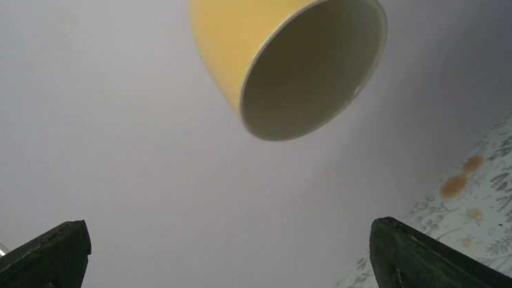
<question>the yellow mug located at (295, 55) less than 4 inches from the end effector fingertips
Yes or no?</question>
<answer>no</answer>
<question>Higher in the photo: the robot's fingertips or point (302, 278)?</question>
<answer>the robot's fingertips</answer>
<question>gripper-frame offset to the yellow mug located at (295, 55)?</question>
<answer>1.6 inches right, then 1.4 inches up, then 4.3 inches forward</answer>
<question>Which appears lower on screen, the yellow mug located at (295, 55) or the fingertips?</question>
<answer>the fingertips</answer>
